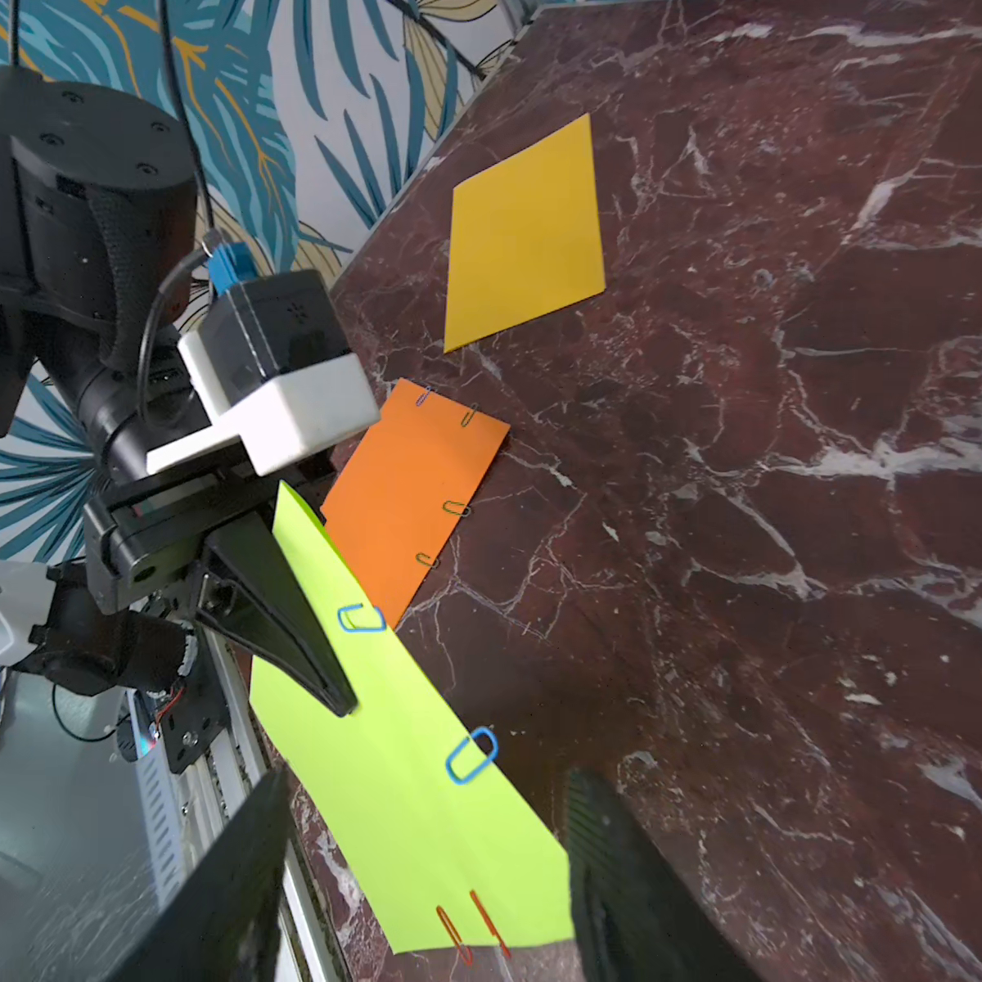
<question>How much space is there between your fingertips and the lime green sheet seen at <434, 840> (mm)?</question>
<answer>About 125mm from the lime green sheet seen at <434, 840>.</answer>
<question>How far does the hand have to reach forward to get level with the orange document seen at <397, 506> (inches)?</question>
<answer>That'd be 13.7in.</answer>
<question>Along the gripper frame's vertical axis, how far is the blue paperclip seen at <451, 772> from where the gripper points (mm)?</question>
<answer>For the arm to point straight at the blue paperclip seen at <451, 772>, its up/down shift in gripper coordinates is 67mm down.</answer>
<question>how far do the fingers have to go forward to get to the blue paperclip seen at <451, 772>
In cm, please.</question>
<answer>Around 5.6cm to go.</answer>
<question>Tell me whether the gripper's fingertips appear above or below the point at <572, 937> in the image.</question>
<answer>In the image, the gripper's fingertips are above the point at <572, 937>.</answer>
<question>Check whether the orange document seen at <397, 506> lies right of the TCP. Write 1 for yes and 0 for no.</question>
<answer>0</answer>
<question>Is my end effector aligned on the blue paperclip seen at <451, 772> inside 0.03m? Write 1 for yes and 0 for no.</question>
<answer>0</answer>
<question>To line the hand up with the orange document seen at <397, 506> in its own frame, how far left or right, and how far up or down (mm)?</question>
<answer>To center the orange document seen at <397, 506> on the tool axis, the gripper moves 26mm to the left and 136mm down.</answer>
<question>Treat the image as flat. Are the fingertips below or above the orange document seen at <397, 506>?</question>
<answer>The fingertips appear below the orange document seen at <397, 506> in the image.</answer>
